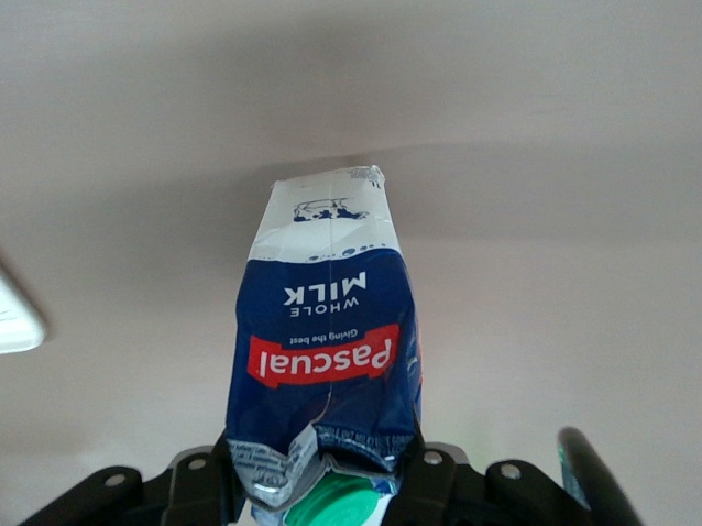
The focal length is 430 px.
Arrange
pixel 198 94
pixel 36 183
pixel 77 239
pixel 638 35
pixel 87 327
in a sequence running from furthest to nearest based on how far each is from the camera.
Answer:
1. pixel 87 327
2. pixel 77 239
3. pixel 36 183
4. pixel 198 94
5. pixel 638 35

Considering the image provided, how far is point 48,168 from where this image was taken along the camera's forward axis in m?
0.362

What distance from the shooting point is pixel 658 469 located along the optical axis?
499 mm

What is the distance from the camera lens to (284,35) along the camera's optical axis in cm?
28.7

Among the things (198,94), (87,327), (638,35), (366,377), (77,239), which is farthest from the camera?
(87,327)

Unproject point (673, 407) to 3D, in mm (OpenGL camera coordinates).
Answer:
(340, -152, -441)

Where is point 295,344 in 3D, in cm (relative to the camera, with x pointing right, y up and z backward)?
(-1.9, -2.8, -14.3)

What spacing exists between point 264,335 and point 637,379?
0.432 m

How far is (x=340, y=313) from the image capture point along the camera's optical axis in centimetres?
15.3

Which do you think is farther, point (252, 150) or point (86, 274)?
point (86, 274)

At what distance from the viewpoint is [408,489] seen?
3.89 inches

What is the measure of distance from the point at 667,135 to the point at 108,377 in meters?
0.604

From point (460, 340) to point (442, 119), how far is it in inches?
8.56

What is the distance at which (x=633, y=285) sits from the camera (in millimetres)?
365

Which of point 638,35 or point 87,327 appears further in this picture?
point 87,327

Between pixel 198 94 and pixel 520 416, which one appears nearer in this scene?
pixel 198 94

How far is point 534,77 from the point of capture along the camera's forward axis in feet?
0.932

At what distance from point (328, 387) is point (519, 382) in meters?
0.374

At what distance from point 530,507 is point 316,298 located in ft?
0.313

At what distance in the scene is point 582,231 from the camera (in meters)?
0.342

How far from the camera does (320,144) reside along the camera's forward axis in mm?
326

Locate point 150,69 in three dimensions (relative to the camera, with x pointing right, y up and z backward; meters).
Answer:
(-0.146, 0.140, -0.309)

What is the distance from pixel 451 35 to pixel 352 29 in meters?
0.065
